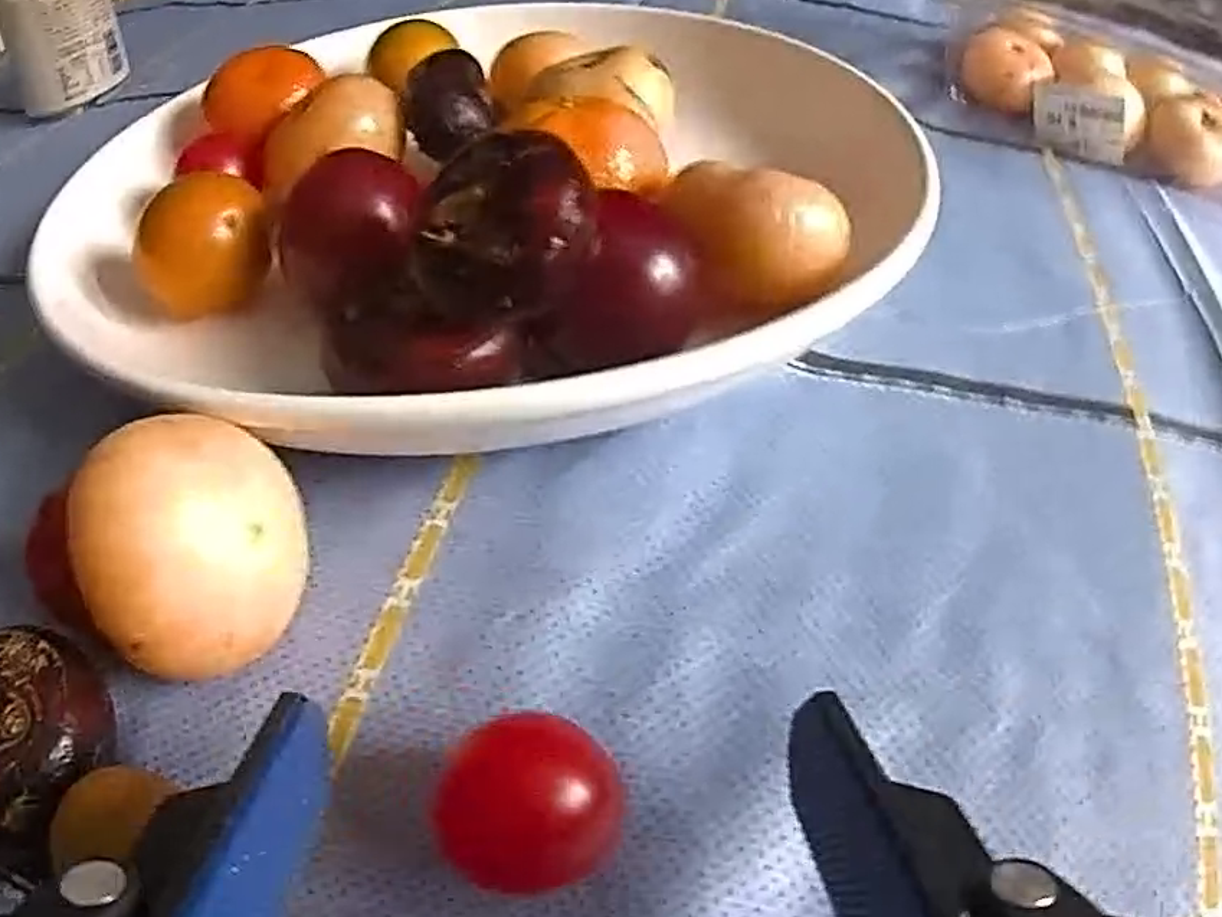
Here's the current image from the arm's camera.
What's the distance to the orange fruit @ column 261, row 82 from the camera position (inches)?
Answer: Approx. 10.1 in
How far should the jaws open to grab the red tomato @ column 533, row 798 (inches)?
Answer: Approx. 1.0 in
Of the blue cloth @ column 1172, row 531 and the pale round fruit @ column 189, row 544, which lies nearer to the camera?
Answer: The pale round fruit
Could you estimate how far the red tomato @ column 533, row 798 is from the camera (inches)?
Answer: Approx. 4.4 in
